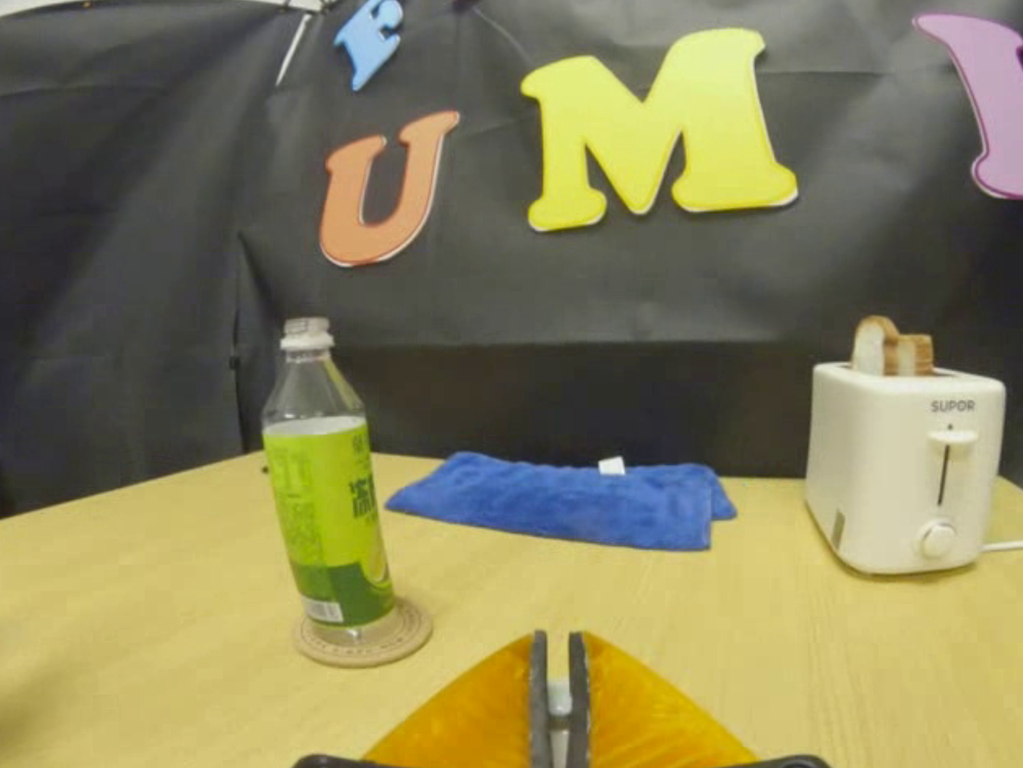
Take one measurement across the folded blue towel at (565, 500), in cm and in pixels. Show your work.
Actual size ≈ 35.7 cm
Edge pixels: (398, 490), (736, 511)
Apparent size = √((736 - 398)² + (511 - 490)²) = 339 px
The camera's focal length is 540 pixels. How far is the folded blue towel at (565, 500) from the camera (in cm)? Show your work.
Depth = focal length × actual size / apparent size = 540 × 35.7 / 339 = 56.9 cm
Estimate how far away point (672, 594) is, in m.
0.347
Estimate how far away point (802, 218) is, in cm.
51.8
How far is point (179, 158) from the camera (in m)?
0.900
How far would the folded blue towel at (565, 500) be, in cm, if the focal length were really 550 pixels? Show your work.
Depth = focal length × actual size / apparent size = 550 × 35.7 / 339 = 57.9 cm
